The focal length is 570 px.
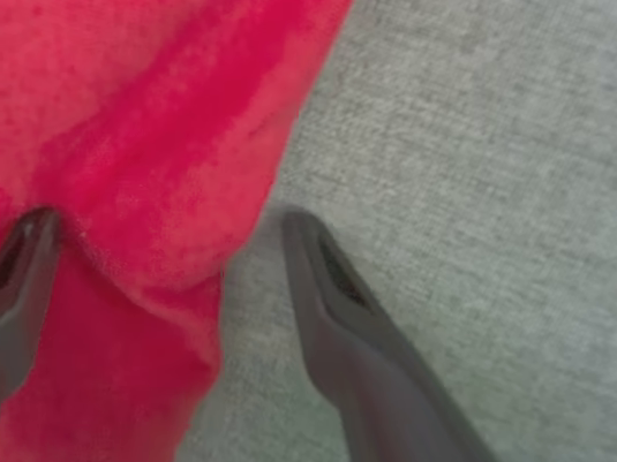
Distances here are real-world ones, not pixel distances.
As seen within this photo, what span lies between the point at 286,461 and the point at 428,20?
8.1cm

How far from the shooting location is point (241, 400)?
10.9 centimetres

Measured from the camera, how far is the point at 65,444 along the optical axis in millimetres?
106

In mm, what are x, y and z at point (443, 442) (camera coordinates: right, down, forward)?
(14, 23, 72)

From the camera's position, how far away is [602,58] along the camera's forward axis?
0.311ft

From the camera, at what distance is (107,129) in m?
0.092

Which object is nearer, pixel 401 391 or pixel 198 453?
pixel 401 391

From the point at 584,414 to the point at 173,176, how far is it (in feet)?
0.257

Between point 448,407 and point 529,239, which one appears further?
point 529,239

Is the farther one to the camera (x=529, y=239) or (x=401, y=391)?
(x=529, y=239)

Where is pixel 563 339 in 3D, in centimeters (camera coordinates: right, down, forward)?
(3.9, 1.7, 10.7)

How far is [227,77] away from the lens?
0.291 feet

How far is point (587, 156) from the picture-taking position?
99 millimetres

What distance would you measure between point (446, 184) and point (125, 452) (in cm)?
7.7

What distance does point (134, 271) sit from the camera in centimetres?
9.4

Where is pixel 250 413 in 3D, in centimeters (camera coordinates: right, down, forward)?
(-1.1, 3.4, 11.0)

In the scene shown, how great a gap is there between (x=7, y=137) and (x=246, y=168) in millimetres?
42

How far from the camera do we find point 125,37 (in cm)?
8.4

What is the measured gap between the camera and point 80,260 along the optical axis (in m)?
0.099

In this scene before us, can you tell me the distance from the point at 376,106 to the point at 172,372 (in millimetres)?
60

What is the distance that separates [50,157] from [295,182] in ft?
0.143
